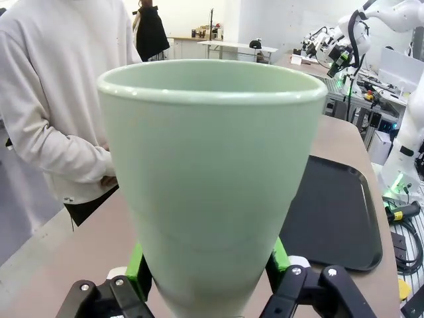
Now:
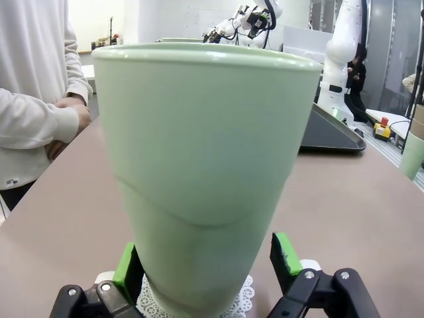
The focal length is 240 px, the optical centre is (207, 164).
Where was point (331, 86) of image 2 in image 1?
[403, 147]
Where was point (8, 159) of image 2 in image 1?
[66, 184]
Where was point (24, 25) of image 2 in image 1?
[75, 75]
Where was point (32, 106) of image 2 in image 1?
[84, 153]
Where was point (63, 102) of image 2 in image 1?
hidden
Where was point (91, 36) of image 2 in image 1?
[190, 25]
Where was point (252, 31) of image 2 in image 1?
[333, 68]
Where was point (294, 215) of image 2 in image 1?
out of view
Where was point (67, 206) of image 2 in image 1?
[86, 260]
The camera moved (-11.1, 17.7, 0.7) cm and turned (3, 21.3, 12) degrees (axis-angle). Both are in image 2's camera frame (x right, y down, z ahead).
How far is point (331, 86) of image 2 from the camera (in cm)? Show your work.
In image 1: (403, 147)
Lens distortion: too large to triangulate
Depth: about 82.3 cm
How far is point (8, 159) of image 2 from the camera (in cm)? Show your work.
In image 1: (66, 184)
Lens distortion: too large to triangulate
Depth: about 36.4 cm
